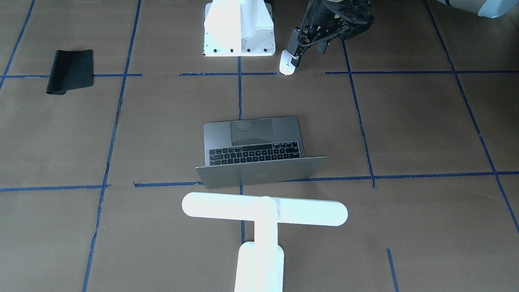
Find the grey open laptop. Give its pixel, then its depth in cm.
(227, 158), 85.2 cm
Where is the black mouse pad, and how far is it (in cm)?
(71, 69), 97.0 cm
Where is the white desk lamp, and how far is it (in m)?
(260, 266), 0.422 m
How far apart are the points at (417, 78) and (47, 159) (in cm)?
126.0
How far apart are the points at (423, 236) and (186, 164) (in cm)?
71.6
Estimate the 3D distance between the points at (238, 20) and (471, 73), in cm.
88.7
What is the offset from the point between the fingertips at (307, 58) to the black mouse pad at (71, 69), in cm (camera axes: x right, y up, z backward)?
-77.5, 4.6, -26.5
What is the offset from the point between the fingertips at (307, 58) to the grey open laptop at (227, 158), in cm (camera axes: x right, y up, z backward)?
-22.0, -25.6, -14.7
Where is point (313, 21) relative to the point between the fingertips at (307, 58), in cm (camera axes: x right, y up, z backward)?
-0.7, 4.1, 11.7
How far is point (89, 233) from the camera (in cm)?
75.7
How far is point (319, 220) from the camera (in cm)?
46.2
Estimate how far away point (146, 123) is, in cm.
89.7
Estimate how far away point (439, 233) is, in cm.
79.8
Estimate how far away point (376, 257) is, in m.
0.759
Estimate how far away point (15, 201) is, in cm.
78.2
